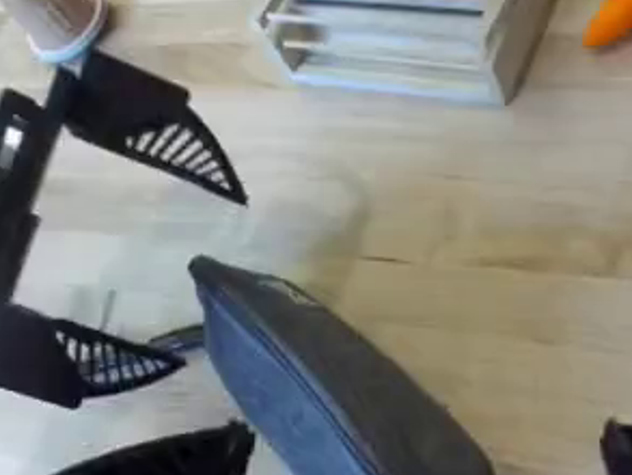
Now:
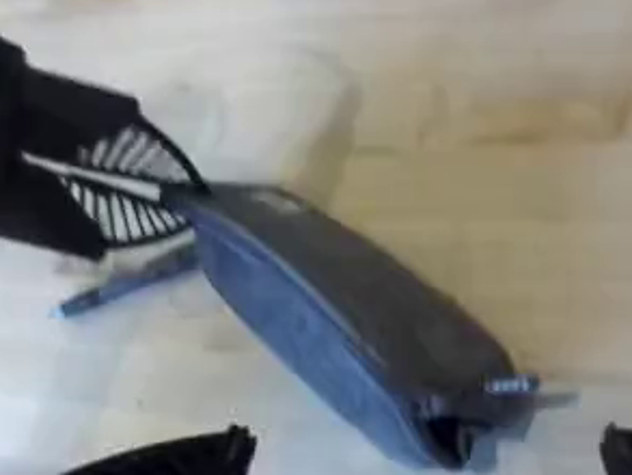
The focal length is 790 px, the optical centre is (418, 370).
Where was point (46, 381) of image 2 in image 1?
[31, 443]
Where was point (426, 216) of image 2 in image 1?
[425, 327]
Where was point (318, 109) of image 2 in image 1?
[333, 215]
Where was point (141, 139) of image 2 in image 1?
moved
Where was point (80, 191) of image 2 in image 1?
moved
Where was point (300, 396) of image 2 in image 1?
out of view
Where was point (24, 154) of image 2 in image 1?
moved
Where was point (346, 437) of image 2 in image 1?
out of view
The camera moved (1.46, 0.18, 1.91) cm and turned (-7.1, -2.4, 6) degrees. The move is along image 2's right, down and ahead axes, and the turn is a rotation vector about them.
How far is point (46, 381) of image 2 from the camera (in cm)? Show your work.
In image 1: (31, 443)
Lens distortion: small
Without the rotation = (31, 443) rotated by (7.1, 2.4, -6) degrees = (78, 382)
Disparity in x = 78 − 46 = 32 px
Pixels from centre = 78 − 418 = -340 px
Depth = (focal length × move right − pixels from centre × move ahead) / disparity = (790 × 1.46 − (-340) × 1.91) / 32 = (1153.4 − (-649.4)) / 32 = 1802.8 / 32 = 56.3 cm
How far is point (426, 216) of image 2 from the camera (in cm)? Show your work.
In image 1: (425, 327)
Lens distortion: small
Without the rotation = (425, 327) rotated by (7.1, 2.4, -6) degrees = (449, 225)
Disparity in x = 449 − 426 = 23 px
Pixels from centre = 449 − 418 = 31 px
Depth = (focal length × move right − pixels from centre × move ahead) / disparity = (790 × 1.46 − 31 × 1.91) / 23 = (1153.4 − 59.21) / 23 = 1094.19 / 23 = 47.6 cm
